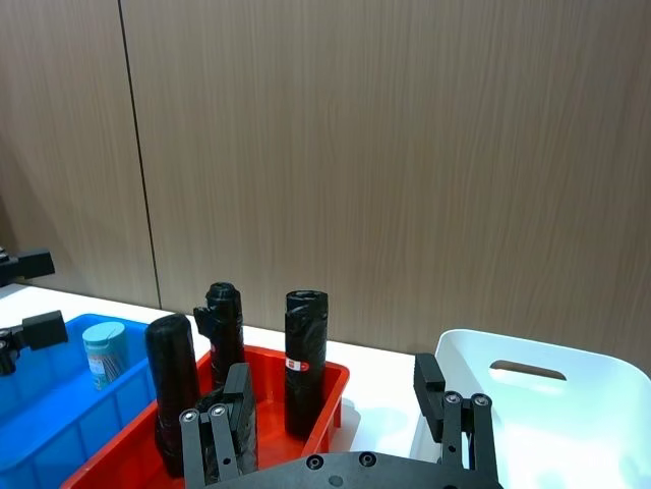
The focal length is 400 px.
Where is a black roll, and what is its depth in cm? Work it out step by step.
Pixel: (306, 316)
Endpoints: (286, 364), (323, 364)
Size in pixels = 323 - 286 = 37 px
Physical size ≈ 4.1 cm
Distance = focal length × physical size / size in pixels = 400 × 4.1 / 37 = 44.3 cm
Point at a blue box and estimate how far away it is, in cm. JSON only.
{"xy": [71, 430], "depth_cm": 37.9}
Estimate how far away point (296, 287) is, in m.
0.65
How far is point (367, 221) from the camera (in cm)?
57.5
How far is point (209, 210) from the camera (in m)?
0.65
